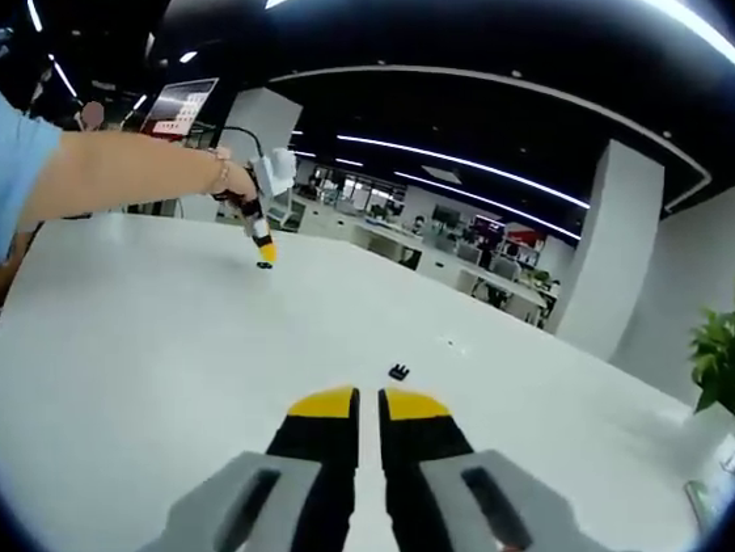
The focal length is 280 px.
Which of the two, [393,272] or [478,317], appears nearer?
[478,317]

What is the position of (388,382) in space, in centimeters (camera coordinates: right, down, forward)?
(2.3, 11.8, 29.1)

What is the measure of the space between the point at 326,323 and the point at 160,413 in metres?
0.267

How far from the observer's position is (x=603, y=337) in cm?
165.0

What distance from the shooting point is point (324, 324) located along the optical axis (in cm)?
37.8

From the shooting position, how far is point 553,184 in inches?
127.60

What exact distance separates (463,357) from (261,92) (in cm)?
494.4

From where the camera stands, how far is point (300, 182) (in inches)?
185.48

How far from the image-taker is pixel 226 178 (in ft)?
1.146

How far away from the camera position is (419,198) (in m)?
4.552

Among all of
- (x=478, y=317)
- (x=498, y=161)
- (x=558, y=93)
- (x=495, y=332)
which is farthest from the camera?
(x=498, y=161)

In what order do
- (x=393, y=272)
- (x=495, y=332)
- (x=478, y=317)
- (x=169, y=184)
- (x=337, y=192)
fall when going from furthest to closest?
(x=337, y=192) → (x=393, y=272) → (x=478, y=317) → (x=495, y=332) → (x=169, y=184)

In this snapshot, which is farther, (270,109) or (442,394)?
(270,109)

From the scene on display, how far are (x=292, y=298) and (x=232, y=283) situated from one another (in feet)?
0.322

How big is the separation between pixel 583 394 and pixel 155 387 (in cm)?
66.2

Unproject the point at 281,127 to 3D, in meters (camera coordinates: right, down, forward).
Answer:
(-1.492, -2.534, 4.103)

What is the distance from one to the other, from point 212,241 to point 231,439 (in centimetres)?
50.4

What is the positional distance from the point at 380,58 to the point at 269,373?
3194mm

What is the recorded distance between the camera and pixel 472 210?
430.6 centimetres

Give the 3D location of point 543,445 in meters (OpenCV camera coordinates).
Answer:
(0.203, 0.198, 0.228)

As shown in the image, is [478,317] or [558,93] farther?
[558,93]

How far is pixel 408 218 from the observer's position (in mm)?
4647

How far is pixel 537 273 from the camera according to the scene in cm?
388.9
